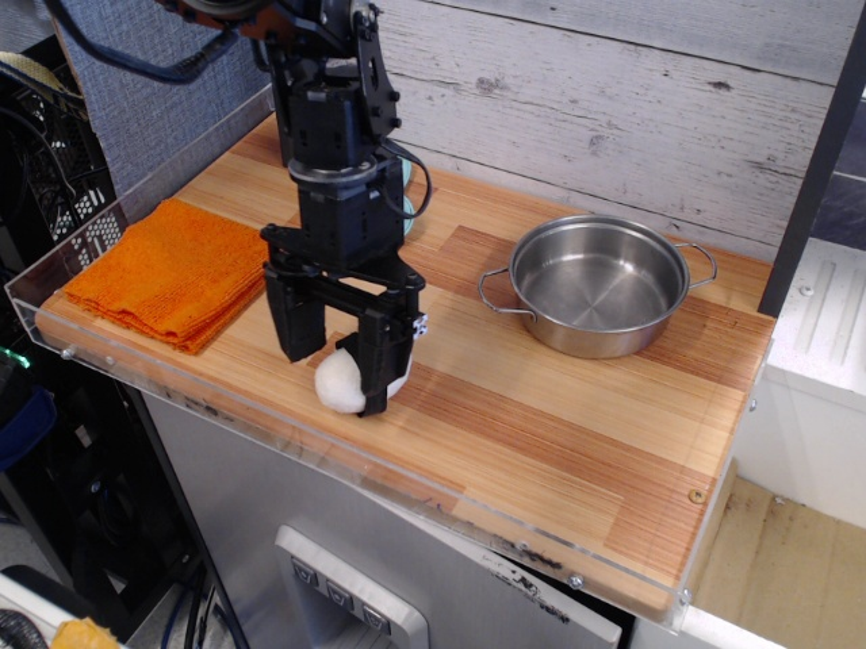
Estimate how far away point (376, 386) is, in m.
0.394
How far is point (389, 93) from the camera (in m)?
0.372
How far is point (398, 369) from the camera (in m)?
0.410
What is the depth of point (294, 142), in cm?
36.1
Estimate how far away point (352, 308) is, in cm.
39.5
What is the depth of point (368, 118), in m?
0.354
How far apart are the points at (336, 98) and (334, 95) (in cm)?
0.1
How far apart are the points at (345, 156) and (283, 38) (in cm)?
5.9
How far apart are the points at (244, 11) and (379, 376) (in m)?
0.180
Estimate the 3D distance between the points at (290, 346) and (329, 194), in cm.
9.8
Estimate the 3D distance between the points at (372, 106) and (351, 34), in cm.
3.4
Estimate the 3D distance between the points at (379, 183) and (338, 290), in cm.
5.6
